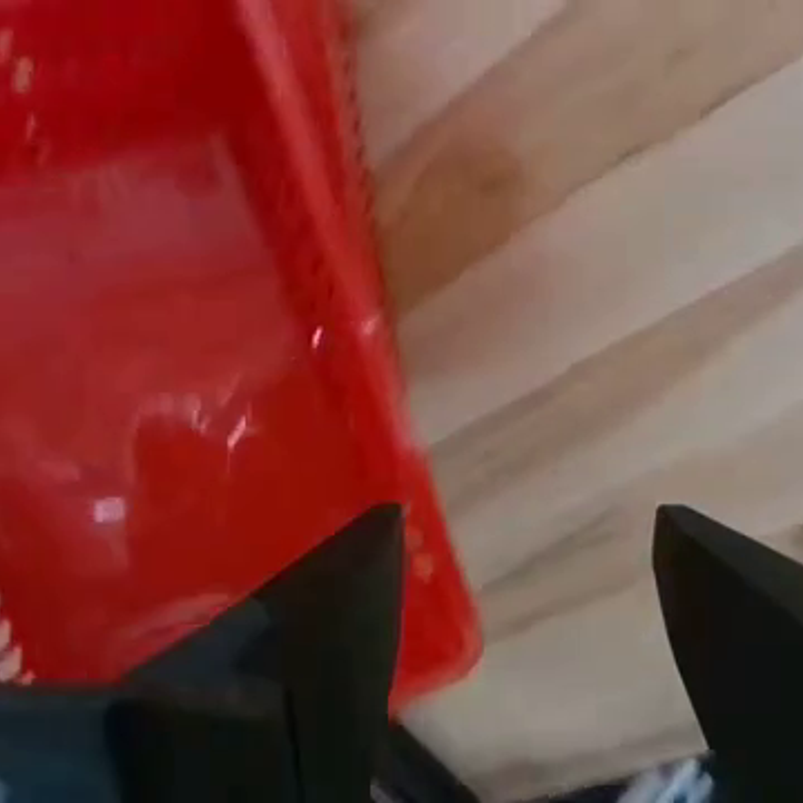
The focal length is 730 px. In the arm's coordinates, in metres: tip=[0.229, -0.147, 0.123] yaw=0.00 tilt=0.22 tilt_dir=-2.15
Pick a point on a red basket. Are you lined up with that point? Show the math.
Red basket: at (74, 415)
Going straight down, the gripper lands at: (550, 264)
Offset right in the image ≈ -0.151 m
Offset up in the image ≈ -0.048 m
Image right, in the arm's axes = (cos(yaw), sin(yaw)) = (cos(0.00), sin(0.00)) = (1.000, 0.000)
Image up, in the arm's axes = (-sin(yaw), cos(yaw)) = (0.000, 1.000)
Move = offset right · image right + offset up · image up = -0.151 · (1.000, 0.000) + (-0.048) · (0.000, 1.000) = (-0.151, -0.048) m
Goal = tip + move = (0.229, -0.147) + (-0.151, -0.048) = (0.078, -0.195) m
Length of the move = √((-0.151)² + (-0.048)²) = 0.158 m
Lined up (within 0.02 m)? 0.158 ≥ 0.02, so no
